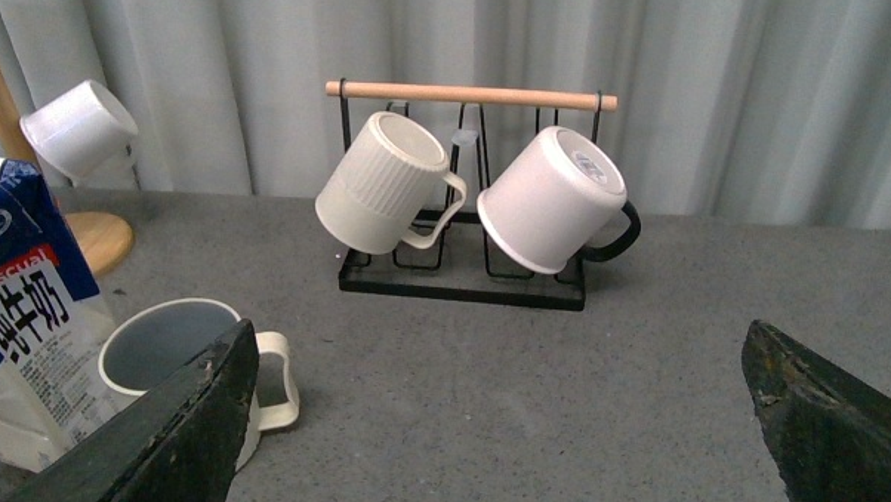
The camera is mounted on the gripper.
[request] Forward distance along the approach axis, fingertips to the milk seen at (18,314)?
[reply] 0.161 m.
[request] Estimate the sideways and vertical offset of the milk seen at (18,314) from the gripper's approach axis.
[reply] 0.231 m left, then 0.136 m down.
